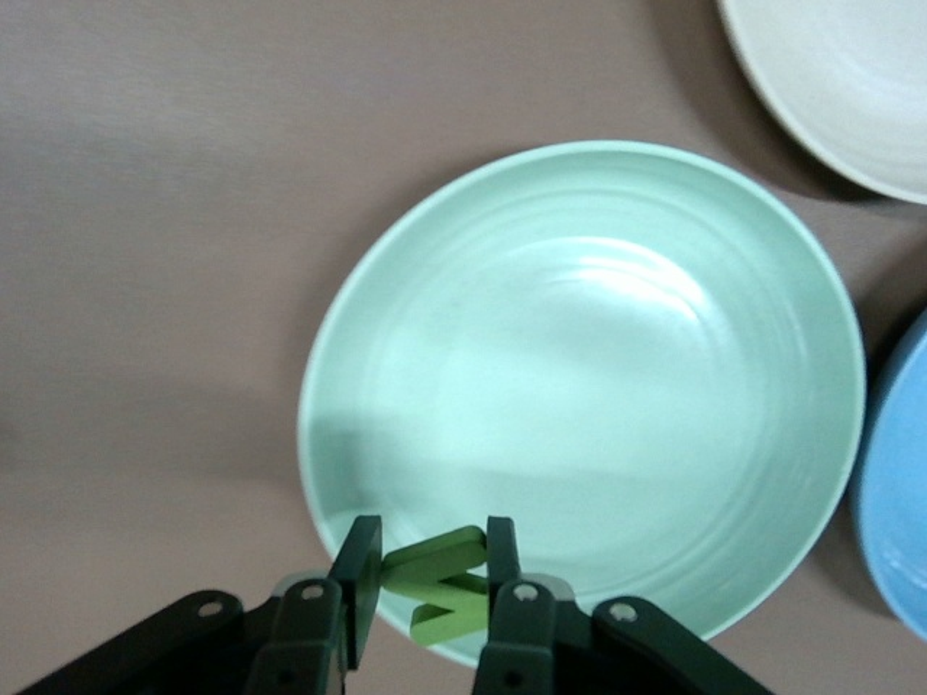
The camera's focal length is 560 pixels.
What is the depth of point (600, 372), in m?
0.213
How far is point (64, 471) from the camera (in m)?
0.208
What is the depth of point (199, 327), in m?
0.200
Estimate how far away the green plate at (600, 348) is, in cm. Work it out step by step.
Physical span ~ 19.1 cm
Edges: (329, 311), (857, 431)
Span in pixels = sqrt((857 - 329)**2 + (431 - 311)**2) = 541 px
Distance from the camera = focal length * physical span / span in pixels = 560 * 19.1 / 541 = 19.8 cm
